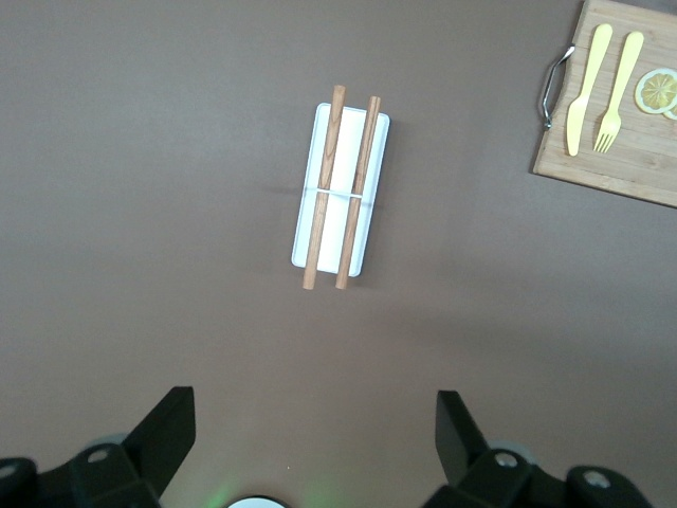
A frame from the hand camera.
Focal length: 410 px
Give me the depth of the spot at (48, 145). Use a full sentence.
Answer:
From the viewpoint of this photo, the spot at (48, 145) is 602 millimetres away.
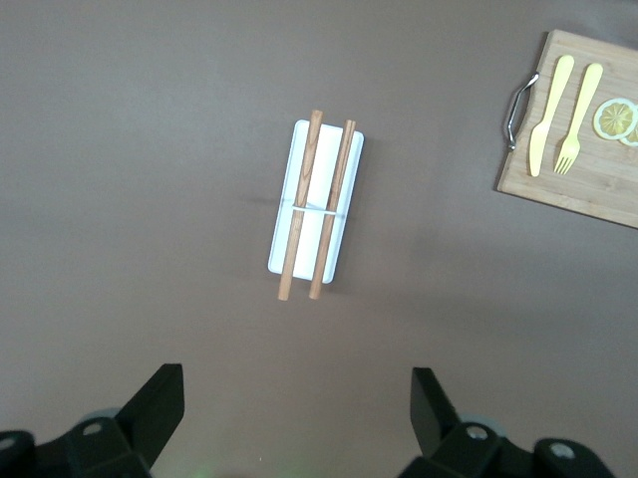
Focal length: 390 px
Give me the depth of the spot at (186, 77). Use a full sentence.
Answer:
From the viewpoint of this photo, the spot at (186, 77) is 575 millimetres away.
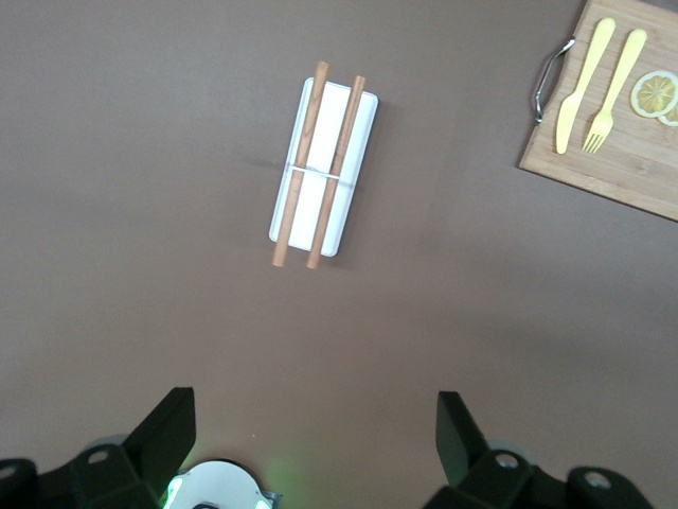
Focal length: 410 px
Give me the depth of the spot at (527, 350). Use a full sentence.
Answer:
From the viewpoint of this photo, the spot at (527, 350) is 641 millimetres away.
